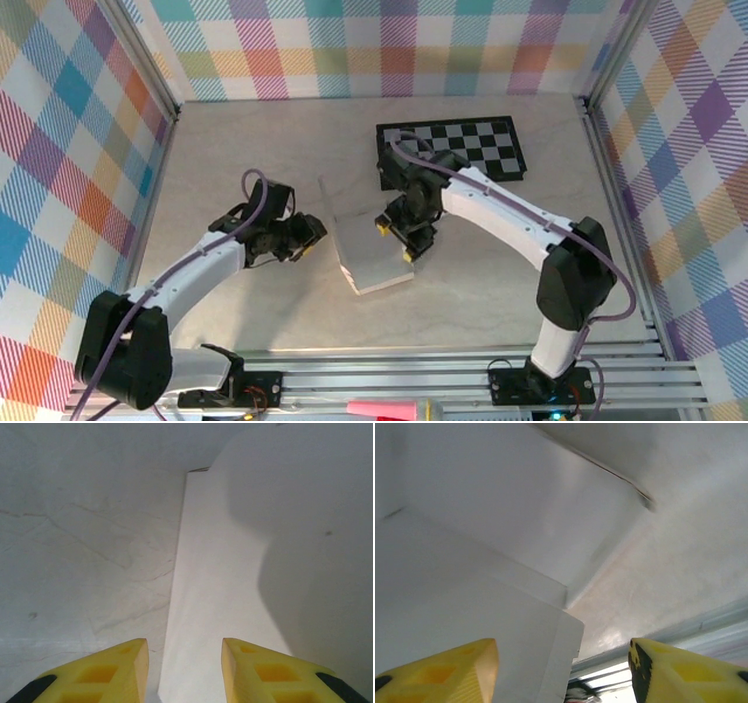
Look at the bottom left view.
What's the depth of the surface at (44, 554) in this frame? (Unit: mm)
That's 134mm.
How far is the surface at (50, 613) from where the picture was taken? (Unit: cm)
It's about 14.4cm away.
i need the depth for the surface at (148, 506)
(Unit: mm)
Approximately 164mm.
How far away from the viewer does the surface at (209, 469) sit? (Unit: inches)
The depth is 7.1in.
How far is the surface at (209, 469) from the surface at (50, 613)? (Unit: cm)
15.3cm
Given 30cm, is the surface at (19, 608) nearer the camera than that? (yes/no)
yes
